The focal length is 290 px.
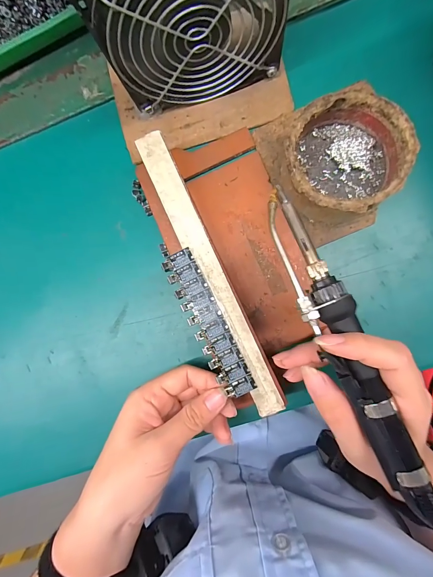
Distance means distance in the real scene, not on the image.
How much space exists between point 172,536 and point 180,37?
0.352m

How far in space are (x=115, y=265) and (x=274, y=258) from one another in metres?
0.139

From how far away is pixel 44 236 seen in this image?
26.8 centimetres

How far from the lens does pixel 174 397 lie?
0.222 meters

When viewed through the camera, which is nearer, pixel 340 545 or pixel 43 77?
pixel 340 545

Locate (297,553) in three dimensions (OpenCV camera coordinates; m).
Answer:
(0.049, 0.160, 0.177)

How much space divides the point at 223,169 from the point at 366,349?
0.572ft

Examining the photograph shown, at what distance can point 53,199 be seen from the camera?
0.266m

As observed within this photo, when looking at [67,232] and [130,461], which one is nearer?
[130,461]

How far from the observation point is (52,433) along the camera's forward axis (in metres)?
0.257

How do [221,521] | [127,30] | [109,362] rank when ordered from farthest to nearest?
[109,362] → [221,521] → [127,30]

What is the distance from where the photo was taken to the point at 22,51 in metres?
0.263

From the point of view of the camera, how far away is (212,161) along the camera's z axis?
245 mm

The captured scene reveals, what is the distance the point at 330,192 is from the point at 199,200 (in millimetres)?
107

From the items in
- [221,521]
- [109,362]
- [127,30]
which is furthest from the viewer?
[109,362]

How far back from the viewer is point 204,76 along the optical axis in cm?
21.9

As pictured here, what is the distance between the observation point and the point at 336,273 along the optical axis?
0.778ft

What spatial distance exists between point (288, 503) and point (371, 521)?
55 mm

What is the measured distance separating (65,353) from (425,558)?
0.291m

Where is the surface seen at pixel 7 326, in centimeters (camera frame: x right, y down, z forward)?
(-19.3, 3.5, 27.1)

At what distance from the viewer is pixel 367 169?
22.9 centimetres

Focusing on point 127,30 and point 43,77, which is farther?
point 43,77

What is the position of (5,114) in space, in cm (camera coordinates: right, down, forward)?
(-19.8, -16.3, 27.5)
